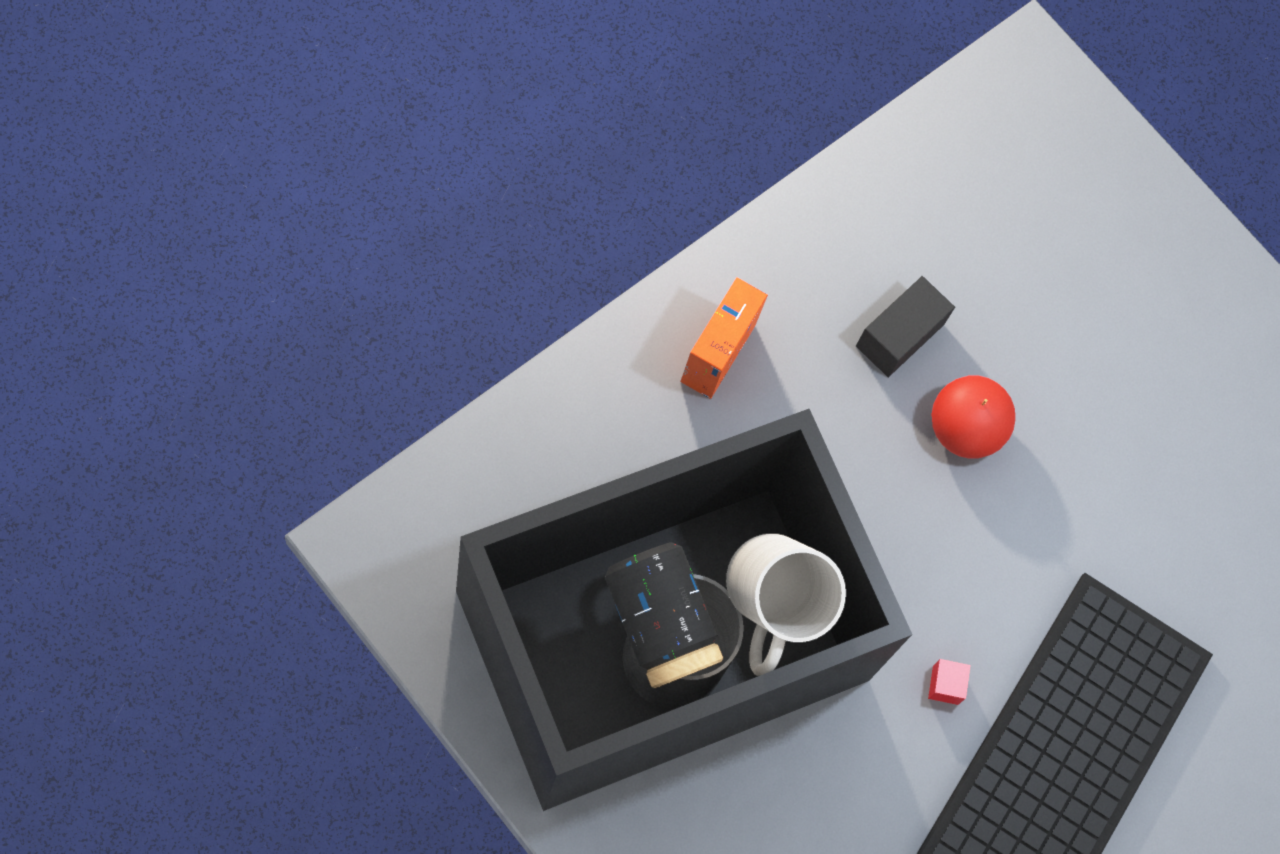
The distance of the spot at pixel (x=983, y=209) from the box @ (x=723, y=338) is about 0.31 metres.
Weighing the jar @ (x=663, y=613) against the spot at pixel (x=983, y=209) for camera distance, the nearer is the jar @ (x=663, y=613).
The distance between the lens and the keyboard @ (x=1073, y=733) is 1.86 metres.
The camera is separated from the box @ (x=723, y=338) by 1.88 metres.
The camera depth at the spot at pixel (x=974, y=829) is 1.82 metres.
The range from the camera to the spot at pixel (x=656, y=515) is 1.83 metres.
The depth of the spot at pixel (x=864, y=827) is 1.83 metres.
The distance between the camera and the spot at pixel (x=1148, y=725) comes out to 1.86 metres.
